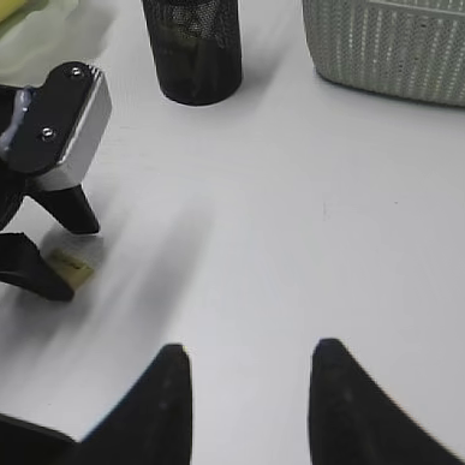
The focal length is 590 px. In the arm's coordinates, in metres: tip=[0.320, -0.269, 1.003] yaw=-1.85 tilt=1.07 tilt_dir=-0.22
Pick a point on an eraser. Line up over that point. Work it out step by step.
Eraser: pixel (71, 268)
Going straight down, the gripper lands: below the image
Gap right in the image ≈ -0.139 m
Gap up in the image ≈ 0.190 m
Image right, in the arm's axes = (cos(yaw), sin(yaw)) = (cos(-1.85), sin(-1.85)) = (-0.276, -0.961)
Image up, in the arm's axes = (-sin(yaw), cos(yaw)) = (0.961, -0.276)
Move = gap right · image right + gap up · image up = -0.139 · (-0.276, -0.961) + 0.190 · (0.961, -0.276) = (0.221, 0.081) m
Goal = tip + move = (0.320, -0.269) + (0.221, 0.081) = (0.541, -0.188) m
Distance to move = √(0.221² + 0.081²) = 0.235 m
Lined up already (within 0.02 m)? 0.235 ≥ 0.02, so no
